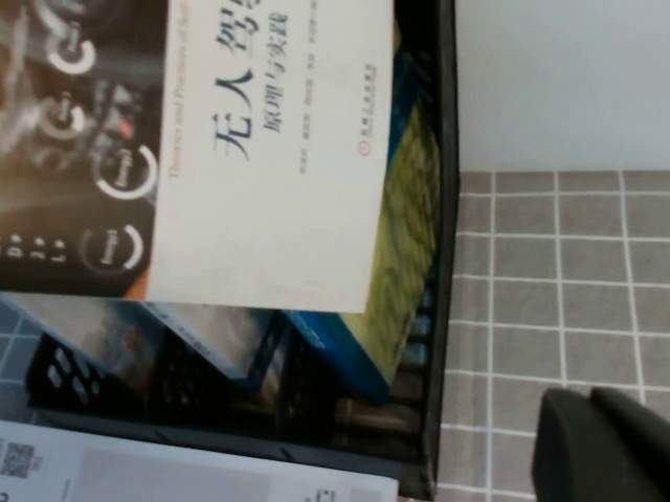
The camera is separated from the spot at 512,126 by 49.5 cm.
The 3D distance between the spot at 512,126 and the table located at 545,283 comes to 12.5 cm.
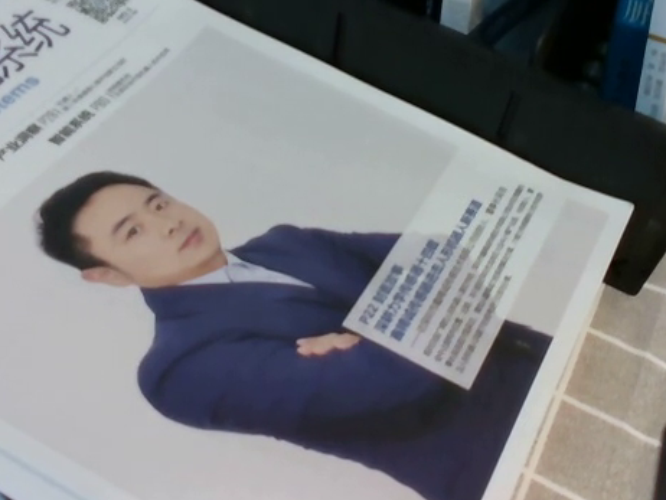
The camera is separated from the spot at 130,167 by 34.7 cm.
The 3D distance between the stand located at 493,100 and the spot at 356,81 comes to 6.5 cm.
